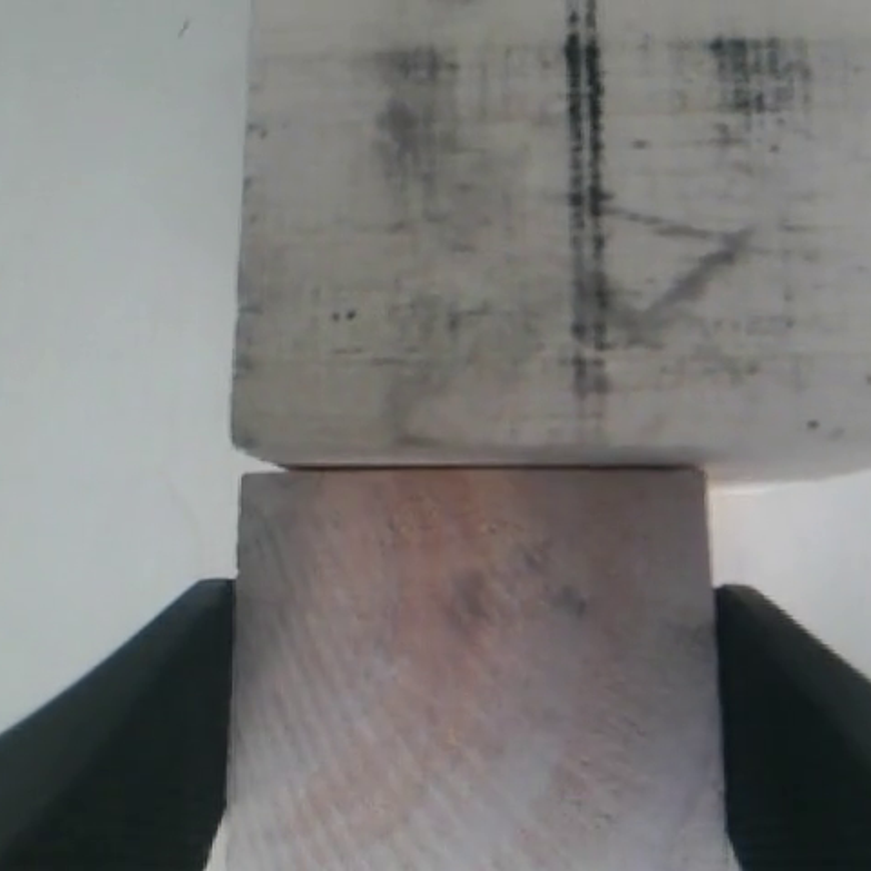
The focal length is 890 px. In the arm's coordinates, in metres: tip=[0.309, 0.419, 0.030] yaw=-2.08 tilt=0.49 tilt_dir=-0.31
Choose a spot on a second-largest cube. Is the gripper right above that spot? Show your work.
Second-largest cube: at (474, 672)
Where the gripper would land: (490, 601)
Error right in the image ≈ 0.002 m
Error up in the image ≈ 0.000 m
Image right, in the arm's axes = (cos(yaw), sin(yaw)) = (cos(-2.08), sin(-2.08)) = (-0.487, -0.873)
Image up, in the arm's axes = (-sin(yaw), cos(yaw)) = (0.873, -0.487)
Move = error right * image right + error up * image up = 0.002 * (-0.487, -0.873) + 0.000 * (0.873, -0.487) = (-0.001, -0.002) m
Goal = tip + move = (0.309, 0.419) + (-0.001, -0.002) = (0.308, 0.417) m
Distance to move = sqrt((-0.001)^2 + (-0.002)^2) = 0.002 m
Lined up (within 0.02 m)? 0.002 < 0.02, so yes
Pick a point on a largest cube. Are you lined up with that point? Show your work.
Largest cube: at (592, 218)
Where the gripper would land: (490, 601)
Error right in the image ≈ 0.016 m
Error up in the image ≈ 0.050 m
Image right, in the arm's axes = (cos(yaw), sin(yaw)) = (cos(-2.08), sin(-2.08)) = (-0.487, -0.873)
Image up, in the arm's axes = (-sin(yaw), cos(yaw)) = (0.873, -0.487)
Move = error right * image right + error up * image up = 0.016 * (-0.487, -0.873) + 0.050 * (0.873, -0.487) = (0.036, -0.038) m
Goal = tip + move = (0.309, 0.419) + (0.036, -0.038) = (0.345, 0.381) m
Distance to move = sqrt(0.036^2 + (-0.038)^2) = 0.052 m
Lined up (within 0.02 m)? 0.052 >= 0.02, so no
